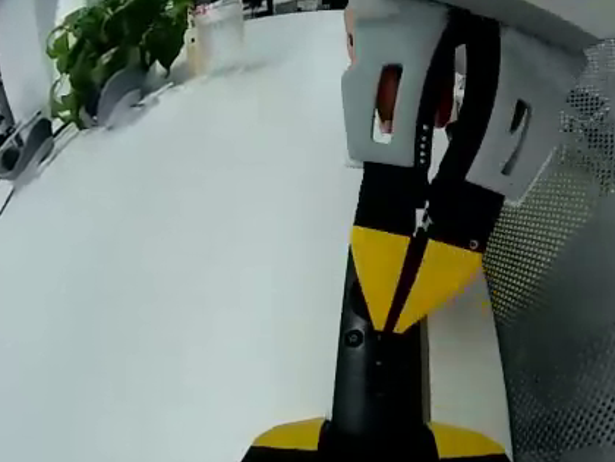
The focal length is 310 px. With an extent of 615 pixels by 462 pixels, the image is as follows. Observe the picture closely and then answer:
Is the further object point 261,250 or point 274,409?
point 261,250

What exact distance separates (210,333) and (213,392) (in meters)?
0.033

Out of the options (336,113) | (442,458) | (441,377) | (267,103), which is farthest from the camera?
(267,103)

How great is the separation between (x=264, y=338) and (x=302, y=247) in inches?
2.43

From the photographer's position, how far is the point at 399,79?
9.1 cm

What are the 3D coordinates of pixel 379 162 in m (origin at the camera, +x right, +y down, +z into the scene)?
(0.023, -0.023, 0.099)

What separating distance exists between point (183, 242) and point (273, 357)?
0.111 metres

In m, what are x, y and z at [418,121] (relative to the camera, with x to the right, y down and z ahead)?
(0.033, -0.036, 0.090)

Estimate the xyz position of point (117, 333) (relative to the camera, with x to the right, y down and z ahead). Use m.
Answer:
(-0.128, 0.059, 0.167)

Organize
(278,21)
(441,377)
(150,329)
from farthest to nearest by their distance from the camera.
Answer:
(278,21) > (150,329) > (441,377)

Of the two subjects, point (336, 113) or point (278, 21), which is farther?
point (278, 21)

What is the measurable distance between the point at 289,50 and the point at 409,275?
1.956 ft

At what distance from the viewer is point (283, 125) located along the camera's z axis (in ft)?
1.011

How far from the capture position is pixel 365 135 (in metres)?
0.097

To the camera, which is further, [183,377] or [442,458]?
[183,377]

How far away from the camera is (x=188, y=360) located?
0.150 meters

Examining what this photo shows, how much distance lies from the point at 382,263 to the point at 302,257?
8.3 cm

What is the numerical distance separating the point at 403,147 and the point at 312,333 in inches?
3.99

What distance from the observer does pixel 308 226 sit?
0.664ft

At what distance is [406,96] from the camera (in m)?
0.088

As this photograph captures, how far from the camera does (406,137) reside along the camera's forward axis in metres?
0.093

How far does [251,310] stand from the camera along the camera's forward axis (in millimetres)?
166

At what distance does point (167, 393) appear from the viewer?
5.42 inches
